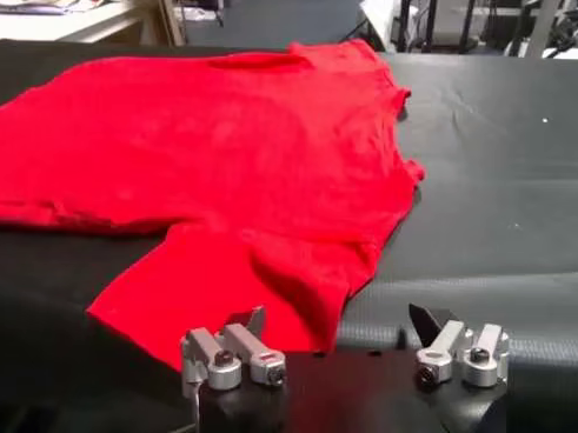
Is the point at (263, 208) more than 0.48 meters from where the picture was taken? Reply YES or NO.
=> NO
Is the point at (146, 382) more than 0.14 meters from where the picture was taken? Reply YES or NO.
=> YES
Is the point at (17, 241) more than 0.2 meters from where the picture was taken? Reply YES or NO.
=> YES
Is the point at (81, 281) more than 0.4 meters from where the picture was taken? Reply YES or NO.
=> NO
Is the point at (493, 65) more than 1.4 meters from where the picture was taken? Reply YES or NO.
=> NO
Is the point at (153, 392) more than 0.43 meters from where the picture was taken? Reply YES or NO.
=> NO
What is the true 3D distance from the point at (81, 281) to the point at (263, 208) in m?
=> 0.138
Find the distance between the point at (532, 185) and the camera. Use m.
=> 0.340
